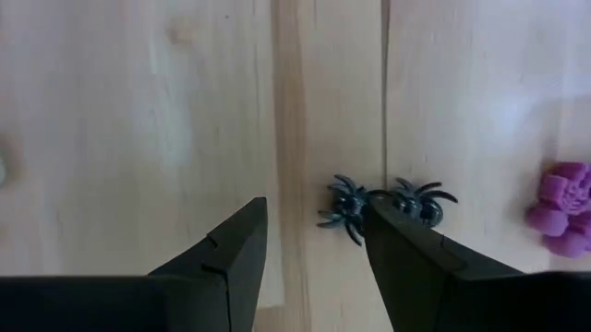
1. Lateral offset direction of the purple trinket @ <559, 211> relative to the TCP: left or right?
Easy: right.
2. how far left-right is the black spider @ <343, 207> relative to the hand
About 1.0 cm to the right.
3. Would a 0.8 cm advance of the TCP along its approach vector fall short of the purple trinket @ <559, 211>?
yes
